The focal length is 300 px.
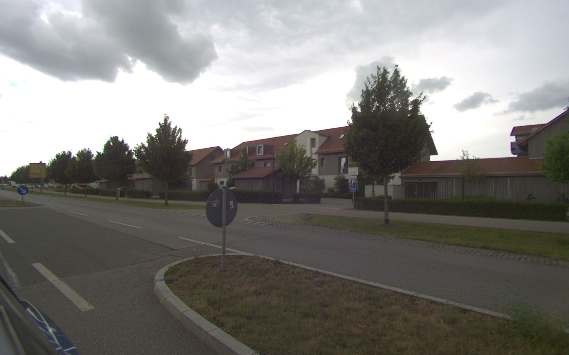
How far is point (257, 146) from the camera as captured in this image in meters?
55.0

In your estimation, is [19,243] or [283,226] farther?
[283,226]

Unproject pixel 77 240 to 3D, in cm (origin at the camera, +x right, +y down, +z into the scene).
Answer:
(-533, 164, 779)

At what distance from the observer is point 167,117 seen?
25123 mm

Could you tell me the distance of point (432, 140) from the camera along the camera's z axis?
11.2 metres

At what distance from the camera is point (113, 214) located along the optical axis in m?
15.2

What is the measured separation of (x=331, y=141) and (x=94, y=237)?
36385 millimetres

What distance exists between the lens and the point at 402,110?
37.5 feet

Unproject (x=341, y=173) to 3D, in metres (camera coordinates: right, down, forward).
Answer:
(8.09, -0.36, 38.66)

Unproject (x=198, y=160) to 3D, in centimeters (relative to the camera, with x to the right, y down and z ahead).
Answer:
(-1746, -327, 6333)

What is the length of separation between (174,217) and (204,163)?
51138 millimetres

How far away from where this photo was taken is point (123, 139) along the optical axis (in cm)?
3432

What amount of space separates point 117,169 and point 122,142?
3.56 m

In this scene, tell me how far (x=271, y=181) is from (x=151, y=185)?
22.3 meters

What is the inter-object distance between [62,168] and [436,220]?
54.7 metres

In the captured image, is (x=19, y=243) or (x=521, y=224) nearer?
(x=19, y=243)

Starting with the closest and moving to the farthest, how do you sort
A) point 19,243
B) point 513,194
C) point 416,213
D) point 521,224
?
point 19,243
point 521,224
point 416,213
point 513,194

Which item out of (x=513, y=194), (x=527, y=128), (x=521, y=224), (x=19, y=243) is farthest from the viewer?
(x=527, y=128)

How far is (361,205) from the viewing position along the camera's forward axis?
19388 millimetres

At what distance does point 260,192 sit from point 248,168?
832 cm

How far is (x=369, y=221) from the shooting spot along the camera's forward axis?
45.5ft

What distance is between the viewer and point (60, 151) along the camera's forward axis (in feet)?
193

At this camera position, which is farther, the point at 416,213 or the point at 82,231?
the point at 416,213
